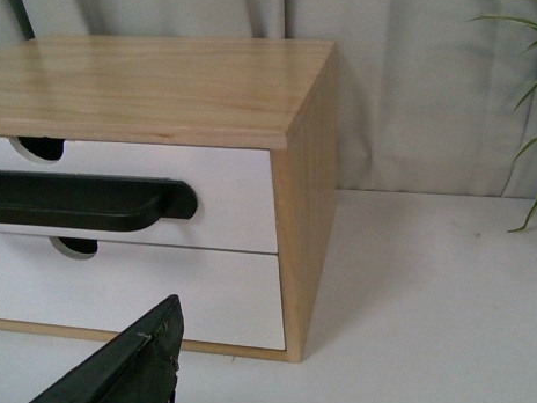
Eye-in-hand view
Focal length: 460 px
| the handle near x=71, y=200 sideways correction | left 17.6 centimetres |
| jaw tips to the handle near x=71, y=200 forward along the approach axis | 18.5 centimetres |
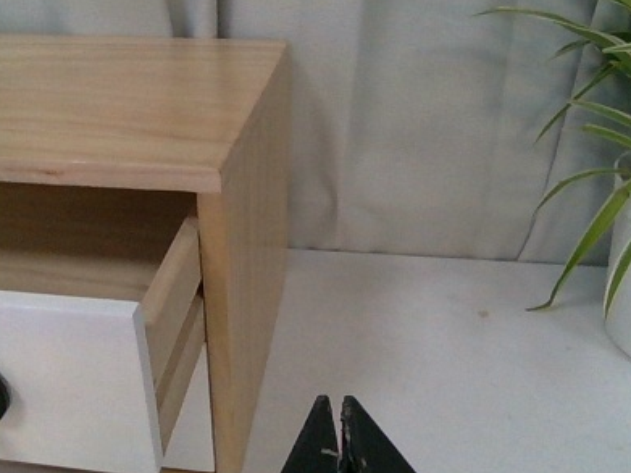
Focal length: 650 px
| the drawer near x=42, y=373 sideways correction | left 8.8 centimetres |
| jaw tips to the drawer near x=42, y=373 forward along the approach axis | 10.2 centimetres |
